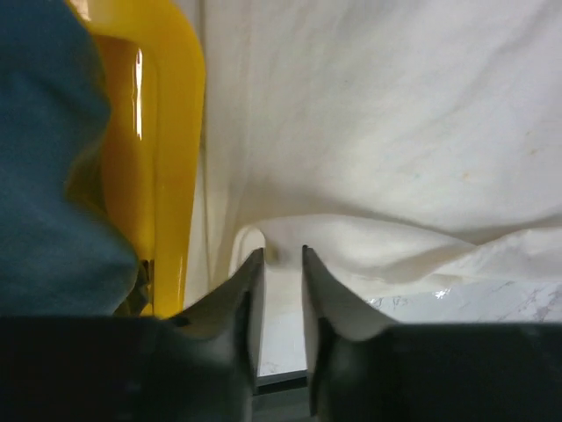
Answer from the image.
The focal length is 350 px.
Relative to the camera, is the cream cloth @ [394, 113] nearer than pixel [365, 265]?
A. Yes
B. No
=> A
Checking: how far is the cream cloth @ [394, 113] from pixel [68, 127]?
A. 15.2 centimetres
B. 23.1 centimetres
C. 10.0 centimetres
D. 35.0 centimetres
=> A
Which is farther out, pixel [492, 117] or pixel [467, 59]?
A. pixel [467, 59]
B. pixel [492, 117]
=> B
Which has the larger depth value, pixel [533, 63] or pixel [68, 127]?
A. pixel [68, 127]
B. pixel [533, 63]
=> B
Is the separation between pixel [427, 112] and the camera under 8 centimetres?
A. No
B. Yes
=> A
